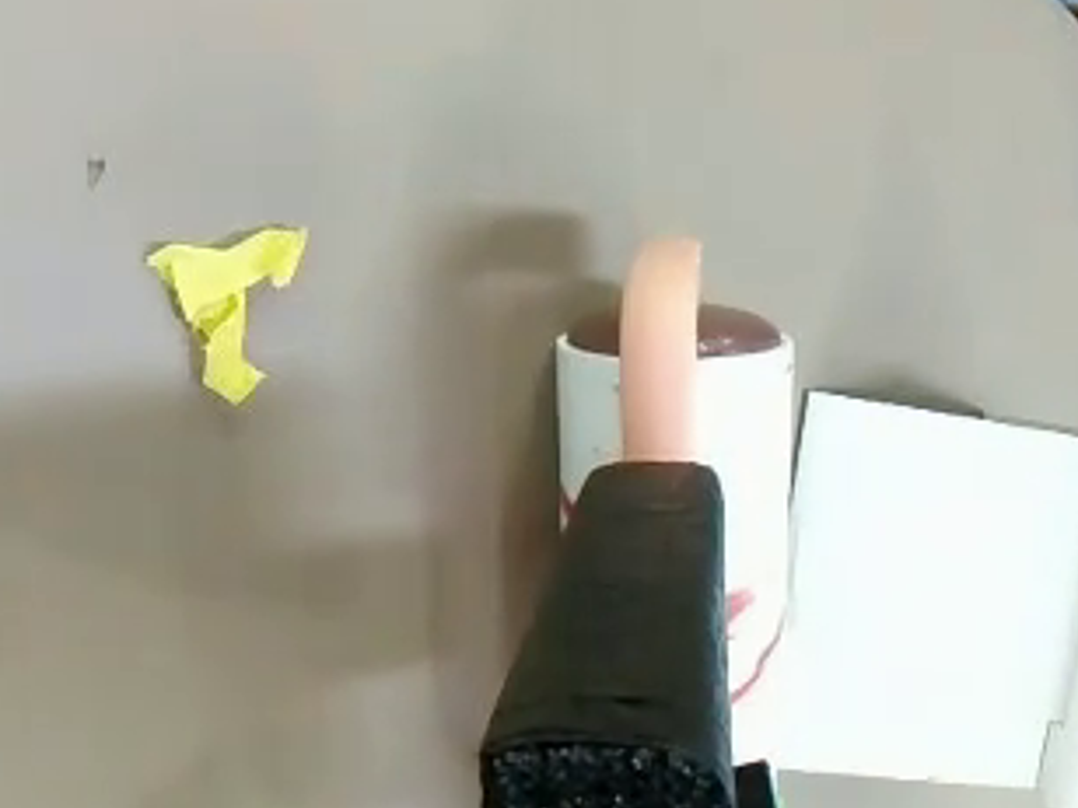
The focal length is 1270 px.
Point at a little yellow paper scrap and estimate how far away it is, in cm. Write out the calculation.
Pixel: (225, 302)
Endpoints: (226, 243), (252, 395)
Size in pixels = sqrt((252 - 226)**2 + (395 - 243)**2) = 154 px
Physical size ~ 2.4 cm
Depth = focal length * physical size / size in pixels = 1270 * 2.4 / 154 = 19.8 cm
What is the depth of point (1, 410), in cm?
16.8
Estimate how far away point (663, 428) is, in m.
0.202
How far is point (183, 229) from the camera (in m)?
0.185
